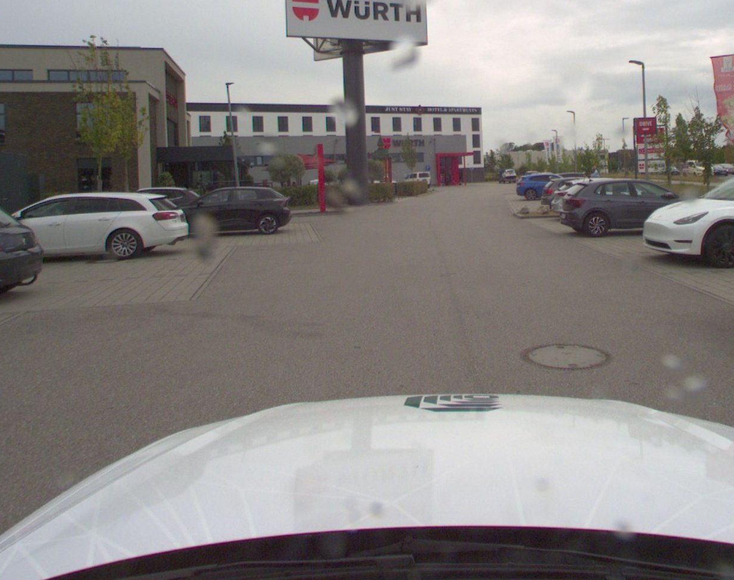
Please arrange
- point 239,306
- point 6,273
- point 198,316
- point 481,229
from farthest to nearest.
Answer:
point 481,229
point 6,273
point 239,306
point 198,316

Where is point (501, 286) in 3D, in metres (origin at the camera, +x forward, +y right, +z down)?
(8.14, 1.95, -0.04)

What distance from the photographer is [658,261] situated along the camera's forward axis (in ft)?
31.7

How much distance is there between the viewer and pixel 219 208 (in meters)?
18.3

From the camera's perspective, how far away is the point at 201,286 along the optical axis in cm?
951

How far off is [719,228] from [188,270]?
9366mm

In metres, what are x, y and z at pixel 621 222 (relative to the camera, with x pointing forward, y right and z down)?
(13.81, 6.47, -1.62)

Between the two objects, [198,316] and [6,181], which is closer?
[198,316]

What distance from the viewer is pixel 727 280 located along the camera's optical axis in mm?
7699

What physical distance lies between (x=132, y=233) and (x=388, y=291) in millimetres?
7555

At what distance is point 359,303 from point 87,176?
116 ft

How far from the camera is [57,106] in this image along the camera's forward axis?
30.7 metres

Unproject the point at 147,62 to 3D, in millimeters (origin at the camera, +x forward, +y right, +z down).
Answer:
(33973, -12727, -13179)

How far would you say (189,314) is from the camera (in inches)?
288

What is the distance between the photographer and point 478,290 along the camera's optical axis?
7.91 m

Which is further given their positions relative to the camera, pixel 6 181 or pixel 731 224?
pixel 6 181

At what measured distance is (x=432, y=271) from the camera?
31.9ft

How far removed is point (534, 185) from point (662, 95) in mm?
8888

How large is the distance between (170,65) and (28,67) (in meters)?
7.37

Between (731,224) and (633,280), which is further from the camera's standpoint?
(731,224)

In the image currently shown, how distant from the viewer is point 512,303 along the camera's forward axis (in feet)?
23.1

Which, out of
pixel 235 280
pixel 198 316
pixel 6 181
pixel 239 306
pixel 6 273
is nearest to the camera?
pixel 198 316

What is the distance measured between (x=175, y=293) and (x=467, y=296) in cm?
431
